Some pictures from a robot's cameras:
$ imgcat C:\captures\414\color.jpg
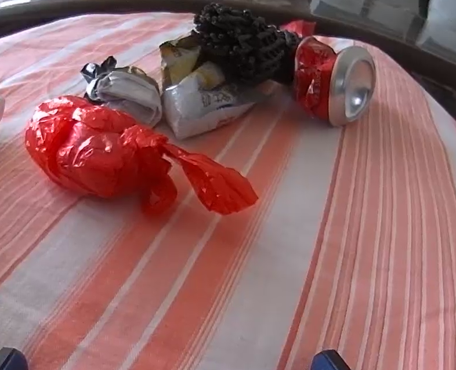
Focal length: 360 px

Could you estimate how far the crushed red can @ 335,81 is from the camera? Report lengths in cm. 21.5 centimetres.
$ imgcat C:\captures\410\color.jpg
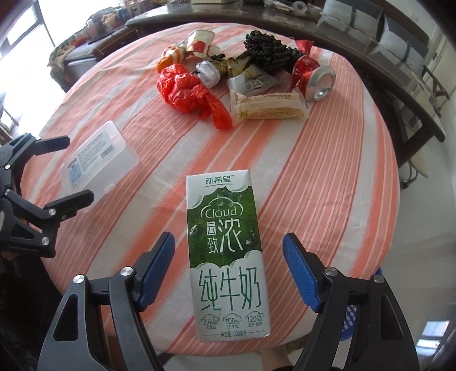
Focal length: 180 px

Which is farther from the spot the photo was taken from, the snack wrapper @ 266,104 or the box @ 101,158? The snack wrapper.
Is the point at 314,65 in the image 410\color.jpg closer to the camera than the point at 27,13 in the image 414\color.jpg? Yes.
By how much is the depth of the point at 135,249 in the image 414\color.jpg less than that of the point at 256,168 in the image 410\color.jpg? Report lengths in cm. 3.2 centimetres.
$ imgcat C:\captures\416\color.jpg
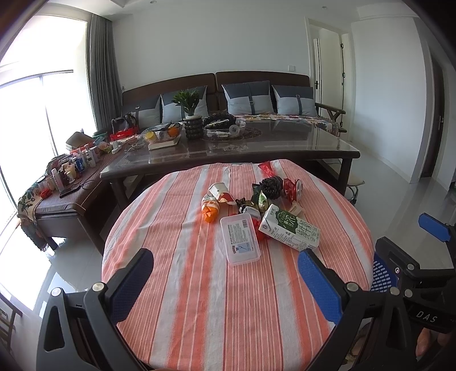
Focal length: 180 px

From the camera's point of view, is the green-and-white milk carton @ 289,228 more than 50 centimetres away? No.
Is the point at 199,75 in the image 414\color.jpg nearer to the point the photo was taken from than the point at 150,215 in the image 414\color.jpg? No.
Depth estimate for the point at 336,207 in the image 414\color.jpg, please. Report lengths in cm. 17.5 centimetres.
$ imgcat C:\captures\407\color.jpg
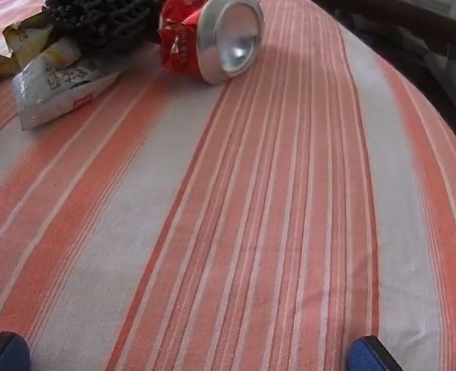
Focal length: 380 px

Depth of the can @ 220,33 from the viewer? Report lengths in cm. 20.4 centimetres.
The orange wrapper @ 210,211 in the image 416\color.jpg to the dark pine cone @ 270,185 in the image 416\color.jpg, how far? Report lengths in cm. 15.1 centimetres.
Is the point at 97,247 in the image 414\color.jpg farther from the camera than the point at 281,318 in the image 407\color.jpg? Yes.
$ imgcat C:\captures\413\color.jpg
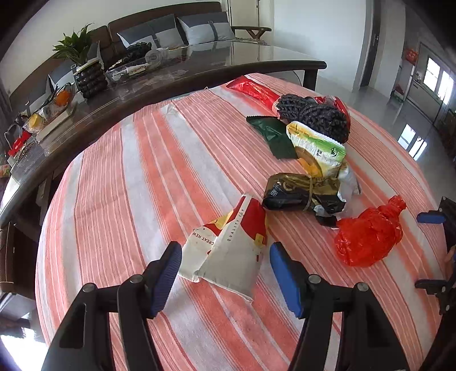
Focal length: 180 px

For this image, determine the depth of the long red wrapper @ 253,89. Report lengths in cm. 24.7 centimetres.
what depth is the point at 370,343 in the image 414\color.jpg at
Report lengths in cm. 11.5 centimetres.
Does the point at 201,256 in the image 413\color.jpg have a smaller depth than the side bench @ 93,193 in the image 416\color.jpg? Yes.
